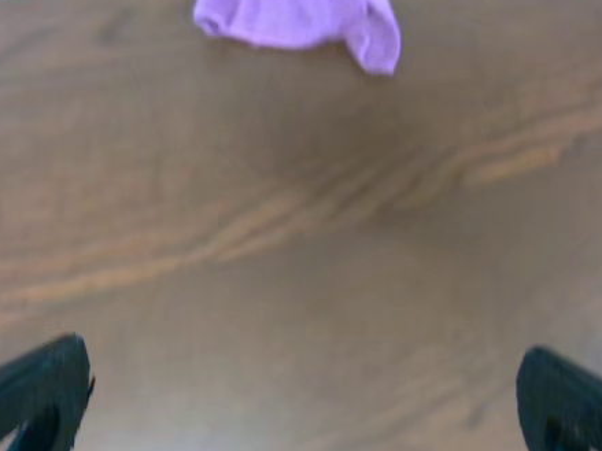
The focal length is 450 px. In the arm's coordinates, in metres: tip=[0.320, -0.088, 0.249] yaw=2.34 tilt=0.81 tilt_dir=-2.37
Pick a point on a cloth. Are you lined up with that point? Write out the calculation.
Cloth: at (270, 8)
Going straight down, the gripper lands at: (303, 389)
Offset right in the picture ≈ -0.035 m
Offset up in the picture ≈ 0.355 m
Picture right, in the arm's axes = (cos(yaw), sin(yaw)) = (cos(2.34), sin(2.34)) = (-0.696, 0.718)
Picture up, in the arm's axes = (-sin(yaw), cos(yaw)) = (-0.718, -0.696)
Move = offset right × picture right + offset up × picture up = -0.035 × (-0.696, 0.718) + 0.355 × (-0.718, -0.696) = (-0.231, -0.272) m
Goal = tip + move = (0.320, -0.088) + (-0.231, -0.272) = (0.089, -0.360) m
Distance to move = √((-0.231)² + (-0.272)²) = 0.357 m
Lined up (within 0.02 m)? 0.357 ≥ 0.02, so no
